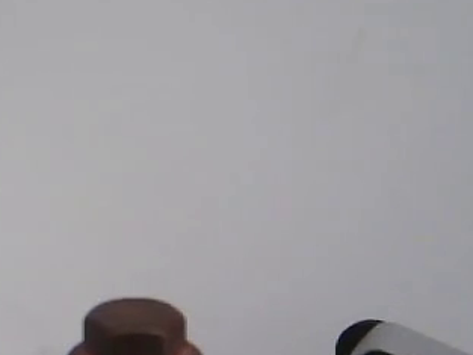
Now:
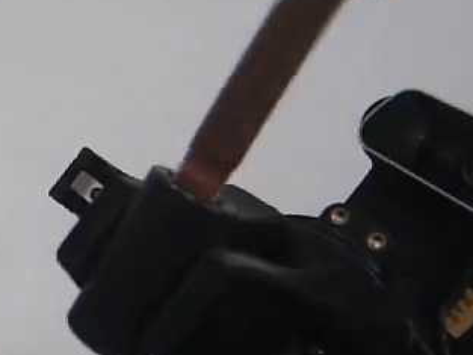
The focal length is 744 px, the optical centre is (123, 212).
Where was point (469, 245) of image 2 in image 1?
moved
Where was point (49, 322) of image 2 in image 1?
out of view
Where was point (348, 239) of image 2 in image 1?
moved
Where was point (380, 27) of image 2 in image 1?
out of view
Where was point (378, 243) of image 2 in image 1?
moved
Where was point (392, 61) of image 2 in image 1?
out of view
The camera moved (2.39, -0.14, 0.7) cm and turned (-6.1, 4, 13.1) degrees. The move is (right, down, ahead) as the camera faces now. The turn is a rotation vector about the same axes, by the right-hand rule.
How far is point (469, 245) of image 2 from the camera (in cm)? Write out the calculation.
Same point in image 1: it moved, so can't triangulate
Estimated depth ≈ 21.9 cm
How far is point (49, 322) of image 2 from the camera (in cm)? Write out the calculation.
Same point in image 1: out of view, so can't triangulate
Estimated depth ≈ 73.5 cm
